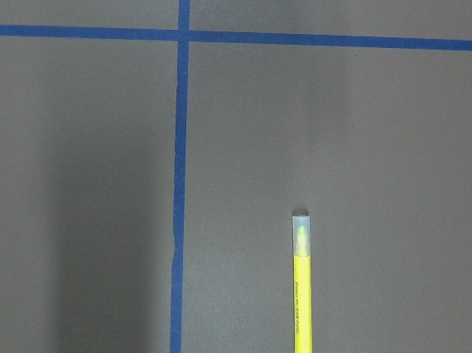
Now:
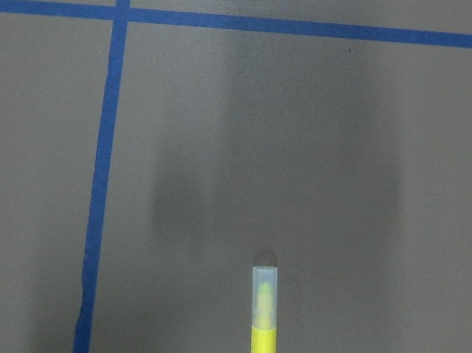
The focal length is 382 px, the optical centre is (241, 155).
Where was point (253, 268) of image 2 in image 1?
[293, 217]
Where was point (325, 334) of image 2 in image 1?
[343, 258]
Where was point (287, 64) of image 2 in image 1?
[309, 68]
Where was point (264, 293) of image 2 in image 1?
[301, 233]
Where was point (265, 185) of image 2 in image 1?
[297, 158]
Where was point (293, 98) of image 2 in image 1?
[314, 93]
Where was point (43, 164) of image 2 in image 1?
[137, 152]
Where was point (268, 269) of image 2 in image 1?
[303, 217]
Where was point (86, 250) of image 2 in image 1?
[174, 211]
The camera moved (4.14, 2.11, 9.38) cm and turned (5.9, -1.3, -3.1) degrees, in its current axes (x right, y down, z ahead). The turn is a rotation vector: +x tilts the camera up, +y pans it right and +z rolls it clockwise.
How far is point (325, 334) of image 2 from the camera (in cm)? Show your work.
In image 1: (343, 258)
Lens distortion: small
Without the rotation = (343, 258) rotated by (-5.9, 1.3, 3.1) degrees = (349, 308)
Parallax in y = 308 − 334 = -26 px
Pixels from centre = 308 − 155 = 153 px
Depth = (focal length × move down − pixels from centre × move ahead) ÷ parallax = (382 × 2.11 − 153 × 9.38) ÷ (-26) = (806.02 − 1435.14) ÷ (-26) = -629.12 ÷ (-26) = 24.2 cm
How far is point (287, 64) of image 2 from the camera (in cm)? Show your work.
In image 1: (309, 68)
Lens distortion: small
Without the rotation = (309, 68) rotated by (-5.9, 1.3, 3.1) degrees = (320, 112)
Parallax in y = 112 − 64 = 48 px
Pixels from centre = 112 − 155 = -43 px
Depth = (focal length × move down − pixels from centre × move ahead) ÷ parallax = (382 × 2.11 − (-43) × 9.38) ÷ 48 = (806.02 − (-403.34)) ÷ 48 = 1209.36 ÷ 48 = 25.2 cm
